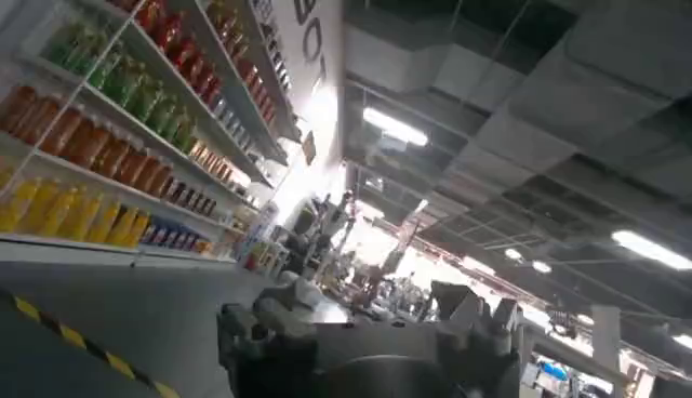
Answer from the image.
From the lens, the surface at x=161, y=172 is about 7.1 ft away.
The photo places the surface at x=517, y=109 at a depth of 13.9 ft.
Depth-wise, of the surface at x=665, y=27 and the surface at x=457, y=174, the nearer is the surface at x=665, y=27.
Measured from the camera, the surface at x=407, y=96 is 19.1 ft away.
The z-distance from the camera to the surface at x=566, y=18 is 11.6 ft.
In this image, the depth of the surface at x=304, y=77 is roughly 14.7 ft.
